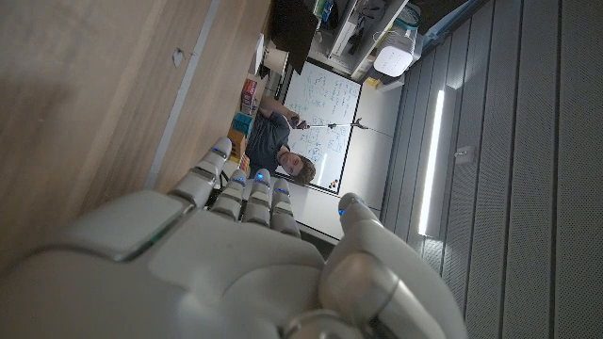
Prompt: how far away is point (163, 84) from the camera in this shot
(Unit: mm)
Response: about 195 mm

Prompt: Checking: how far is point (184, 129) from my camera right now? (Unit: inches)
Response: about 10.3 in

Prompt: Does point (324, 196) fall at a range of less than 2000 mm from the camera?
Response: no

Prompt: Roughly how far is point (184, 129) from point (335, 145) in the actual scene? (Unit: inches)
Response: about 80.6 in

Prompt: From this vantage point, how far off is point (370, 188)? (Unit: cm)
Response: about 243.9 cm

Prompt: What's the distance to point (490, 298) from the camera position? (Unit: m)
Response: about 1.322 m

